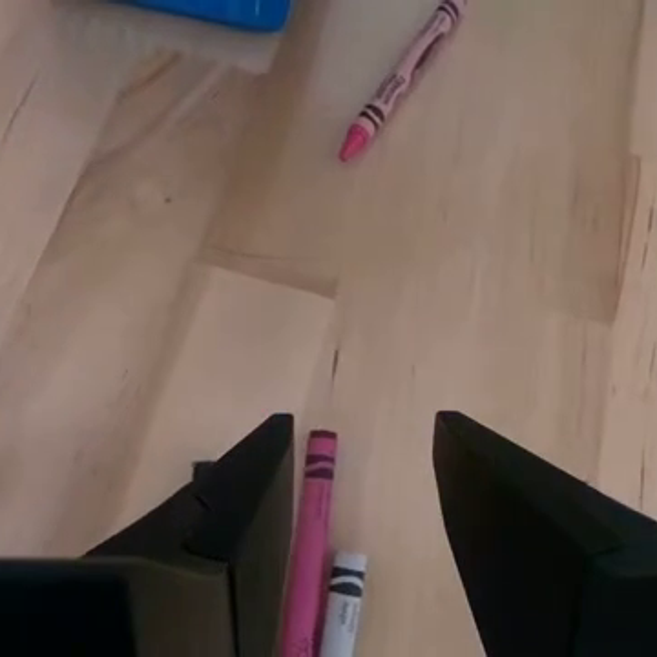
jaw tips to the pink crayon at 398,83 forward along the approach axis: 13.5 cm.
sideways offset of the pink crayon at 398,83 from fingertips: Right by 1.9 cm.
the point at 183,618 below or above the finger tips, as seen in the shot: Below.
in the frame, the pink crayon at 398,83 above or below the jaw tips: Above.
